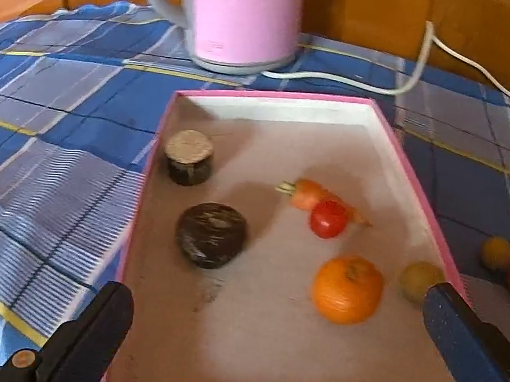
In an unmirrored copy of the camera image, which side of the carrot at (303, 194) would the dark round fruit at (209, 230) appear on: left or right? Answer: left
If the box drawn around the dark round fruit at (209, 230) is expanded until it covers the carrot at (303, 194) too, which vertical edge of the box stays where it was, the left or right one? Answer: left
